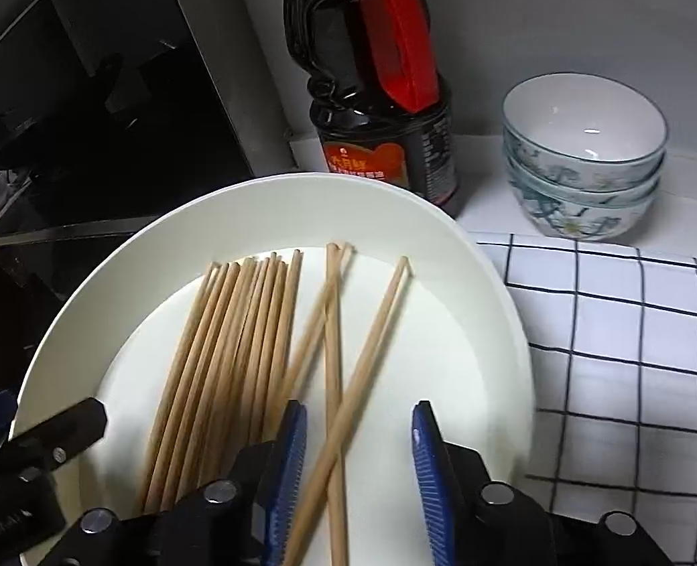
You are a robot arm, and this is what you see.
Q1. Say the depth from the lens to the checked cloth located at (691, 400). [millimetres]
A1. about 177 mm

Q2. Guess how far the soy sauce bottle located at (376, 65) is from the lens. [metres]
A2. about 0.230 m

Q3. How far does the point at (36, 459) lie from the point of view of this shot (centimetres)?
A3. about 10.0 cm

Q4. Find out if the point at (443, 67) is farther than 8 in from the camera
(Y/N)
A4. Y

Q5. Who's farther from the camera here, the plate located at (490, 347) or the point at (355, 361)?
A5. the point at (355, 361)

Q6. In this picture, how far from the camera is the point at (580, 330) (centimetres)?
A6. about 22.3 cm

